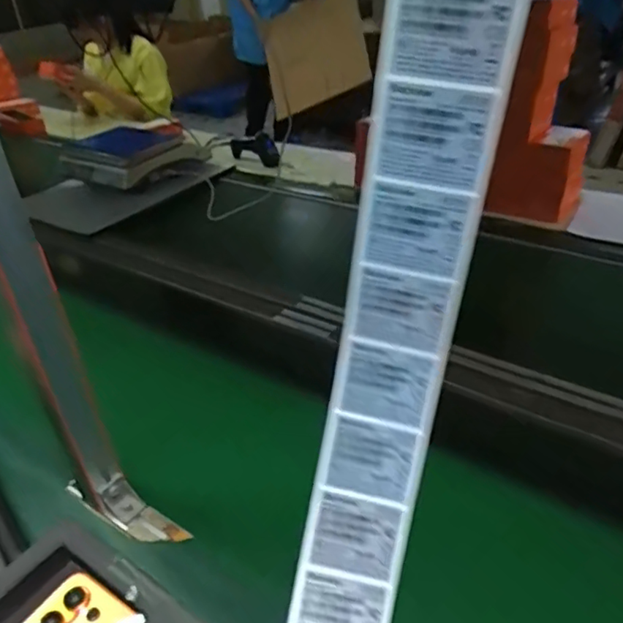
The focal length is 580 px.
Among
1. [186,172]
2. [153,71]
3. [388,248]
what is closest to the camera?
[388,248]

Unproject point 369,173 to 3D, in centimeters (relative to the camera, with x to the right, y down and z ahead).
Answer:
(2.3, -5.4, 22.8)

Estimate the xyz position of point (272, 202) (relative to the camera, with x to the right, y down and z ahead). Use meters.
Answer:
(-0.099, -0.275, 1.480)

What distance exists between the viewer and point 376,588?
27.2 centimetres

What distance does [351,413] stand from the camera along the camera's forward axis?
0.273 m

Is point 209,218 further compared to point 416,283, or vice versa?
point 209,218

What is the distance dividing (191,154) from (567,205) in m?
0.992

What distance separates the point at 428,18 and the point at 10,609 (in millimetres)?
465

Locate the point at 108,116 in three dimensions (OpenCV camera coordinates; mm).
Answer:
(-814, -781, 2342)

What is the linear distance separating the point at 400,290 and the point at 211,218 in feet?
4.309

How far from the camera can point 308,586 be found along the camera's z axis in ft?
0.892

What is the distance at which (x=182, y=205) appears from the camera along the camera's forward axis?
1.551 metres

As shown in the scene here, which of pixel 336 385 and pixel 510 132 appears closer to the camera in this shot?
pixel 336 385

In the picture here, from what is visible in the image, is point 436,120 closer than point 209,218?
Yes

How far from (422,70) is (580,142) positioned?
126.1 centimetres

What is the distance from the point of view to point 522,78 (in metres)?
1.141

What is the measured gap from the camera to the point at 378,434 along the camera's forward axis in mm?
271

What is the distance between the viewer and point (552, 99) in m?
1.237

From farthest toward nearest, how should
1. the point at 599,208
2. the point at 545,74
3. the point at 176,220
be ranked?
1. the point at 176,220
2. the point at 599,208
3. the point at 545,74

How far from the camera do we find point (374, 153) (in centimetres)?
22.4

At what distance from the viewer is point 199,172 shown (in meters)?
1.630

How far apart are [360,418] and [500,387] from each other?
649 mm

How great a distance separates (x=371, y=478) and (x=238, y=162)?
1.701m
